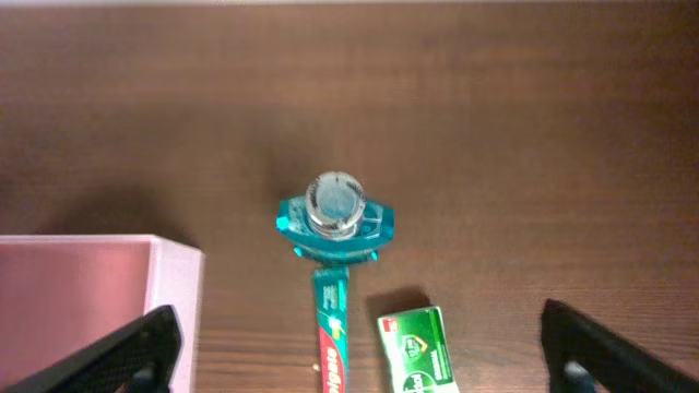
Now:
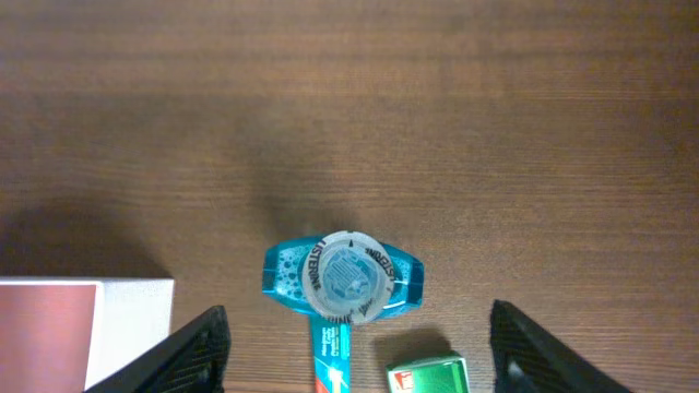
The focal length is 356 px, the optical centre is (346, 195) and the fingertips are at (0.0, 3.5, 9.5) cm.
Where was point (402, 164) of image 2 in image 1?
[388, 156]
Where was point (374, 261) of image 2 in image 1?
[352, 190]
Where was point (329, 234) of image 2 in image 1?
[323, 174]
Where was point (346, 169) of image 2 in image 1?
[343, 160]
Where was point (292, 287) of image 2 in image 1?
[298, 224]
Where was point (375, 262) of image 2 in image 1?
[352, 191]
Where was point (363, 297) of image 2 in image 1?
[345, 212]
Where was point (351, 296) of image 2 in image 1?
[337, 212]
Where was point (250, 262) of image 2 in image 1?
[264, 235]
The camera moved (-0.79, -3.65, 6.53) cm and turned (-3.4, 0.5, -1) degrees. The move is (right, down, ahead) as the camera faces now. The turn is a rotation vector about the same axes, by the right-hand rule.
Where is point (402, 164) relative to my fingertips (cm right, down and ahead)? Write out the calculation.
Match in image 1: (388, 156)
Lens distortion: small
With the camera's turn undone = (388, 156) rotated by (3.4, -0.5, 1) degrees = (386, 135)
Disparity in y = 135 - 164 = -29 px
Pixels from centre = 135 - 195 = -60 px
Depth = (focal length · move down - pixels from centre · move ahead) / disparity = (356 · (-3.65) - (-60) · 6.53) / (-29) = (-1299.4 - (-391.8)) / (-29) = -907.6 / (-29) = 31.3 cm
Right of the camera = (x - centre x) · depth / focal length = (402 - 346) · 31.3 / 356 = 4.9 cm
Down from the camera = (y - centre y) · depth / focal length = (164 - 195) · 31.3 / 356 = -2.7 cm
Offset = (right, down, depth) - fingertips = (4.9, -2.7, 31.3) - (0.0, 3.5, 9.5) = (4.9, -6.2, 21.8) cm
If I closed now, would that point be between the fingertips? no
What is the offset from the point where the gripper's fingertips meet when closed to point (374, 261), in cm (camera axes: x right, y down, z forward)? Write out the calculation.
Match in image 1: (352, 190)
Lens distortion: small
With the camera's turn undone = (352, 190) rotated by (3.4, -0.5, 1) degrees = (349, 169)
Disparity in y = 169 - 261 = -92 px
Pixels from centre = 169 - 195 = -26 px
Depth = (focal length · move down - pixels from centre · move ahead) / disparity = (356 · (-3.65) - (-26) · 6.53) / (-92) = (-1299.4 - (-169.78)) / (-92) = -1129.62 / (-92) = 12.3 cm
Right of the camera = (x - centre x) · depth / focal length = (374 - 346) · 12.3 / 356 = 1.0 cm
Down from the camera = (y - centre y) · depth / focal length = (261 - 195) · 12.3 / 356 = 2.3 cm
Offset = (right, down, depth) - fingertips = (1.0, 2.3, 12.3) - (0.0, 3.5, 9.5) = (1.0, -1.2, 2.8) cm
If I closed now, would that point be between the fingertips? no
